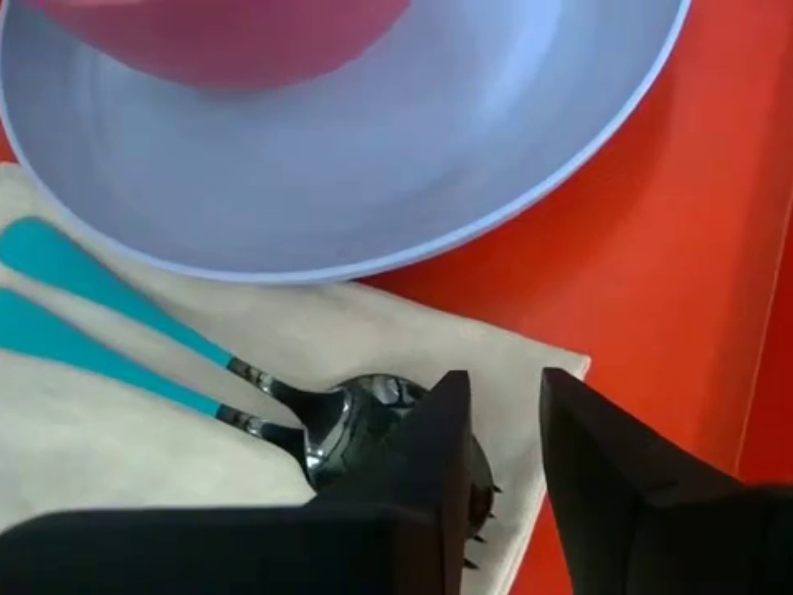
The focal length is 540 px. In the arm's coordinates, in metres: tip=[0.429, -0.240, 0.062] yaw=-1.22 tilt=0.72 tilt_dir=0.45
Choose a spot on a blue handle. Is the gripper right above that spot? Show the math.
Blue handle: pixel (38, 253)
Spot straight below the gripper: (501, 420)
Error right in the image ≈ -0.165 m
Error up in the image ≈ 0.062 m
Image right, in the arm's axes = (cos(yaw), sin(yaw)) = (cos(-1.22), sin(-1.22)) = (0.344, -0.939)
Image up, in the arm's axes = (-sin(yaw), cos(yaw)) = (0.939, 0.344)
Move = error right · image right + error up · image up = -0.165 · (0.344, -0.939) + 0.062 · (0.939, 0.344) = (0.001, 0.176) m
New position = tip + move = (0.429, -0.240) + (0.001, 0.176) = (0.430, -0.064) m
Length of the move = √(0.001² + 0.176²) = 0.176 m
Lined up (within 0.02 m)? 0.176 ≥ 0.02, so no
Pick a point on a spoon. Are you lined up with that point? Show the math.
Spoon: pixel (347, 415)
Spot straight below the gripper: (501, 420)
Error right in the image ≈ -0.046 m
Error up in the image ≈ 0.003 m
Image right, in the arm's axes = (cos(yaw), sin(yaw)) = (cos(-1.22), sin(-1.22)) = (0.344, -0.939)
Image up, in the arm's axes = (-sin(yaw), cos(yaw)) = (0.939, 0.344)
Move = error right · image right + error up · image up = -0.046 · (0.344, -0.939) + 0.003 · (0.939, 0.344) = (-0.013, 0.044) m
New position = tip + move = (0.429, -0.240) + (-0.013, 0.044) = (0.416, -0.196) m
Length of the move = √((-0.013)² + 0.044²) = 0.046 m
Lined up (within 0.02 m)? 0.046 ≥ 0.02, so no
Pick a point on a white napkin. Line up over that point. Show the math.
White napkin: pixel (42, 438)
Spot straight below the gripper: (501, 420)
Error right in the image ≈ -0.148 m
Error up in the image ≈ -0.002 m
Image right, in the arm's axes = (cos(yaw), sin(yaw)) = (cos(-1.22), sin(-1.22)) = (0.344, -0.939)
Image up, in the arm's axes = (-sin(yaw), cos(yaw)) = (0.939, 0.344)
Move = error right · image right + error up · image up = -0.148 · (0.344, -0.939) + (-0.002) · (0.939, 0.344) = (-0.053, 0.138) m
New position = tip + move = (0.429, -0.240) + (-0.053, 0.138) = (0.376, -0.102) m
Length of the move = √((-0.053)² + 0.138²) = 0.148 m
Lined up already (within 0.02 m)? 0.148 ≥ 0.02, so no
